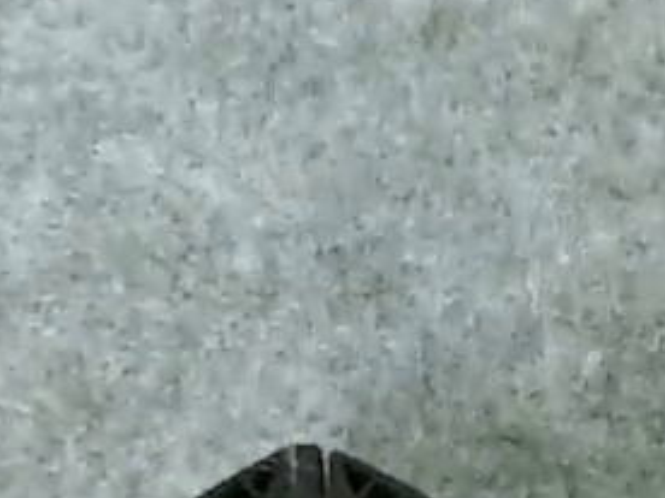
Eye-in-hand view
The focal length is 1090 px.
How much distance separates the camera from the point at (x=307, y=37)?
~13.6 centimetres.
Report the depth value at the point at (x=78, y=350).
~13.6 centimetres.
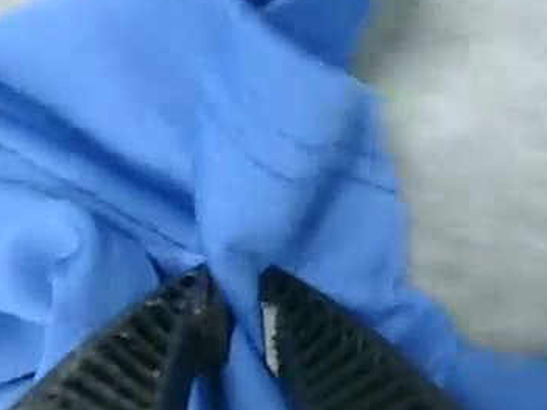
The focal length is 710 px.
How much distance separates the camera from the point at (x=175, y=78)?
~13.0 centimetres.
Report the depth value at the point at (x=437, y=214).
~13.6 centimetres.
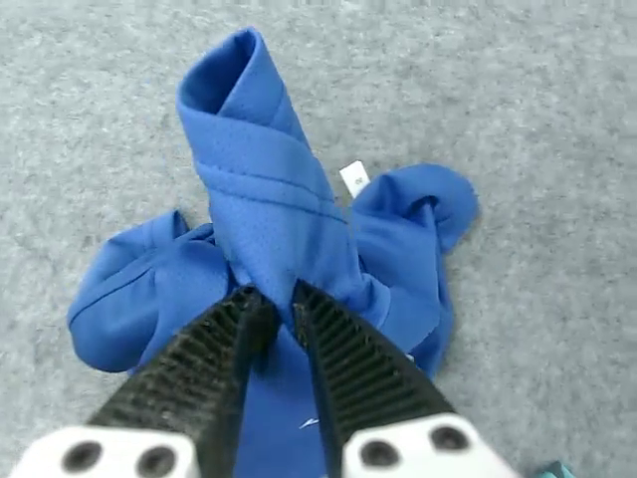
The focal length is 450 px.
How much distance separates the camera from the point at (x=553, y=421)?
~25.0 centimetres.
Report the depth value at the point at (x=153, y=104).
~28.0 centimetres.
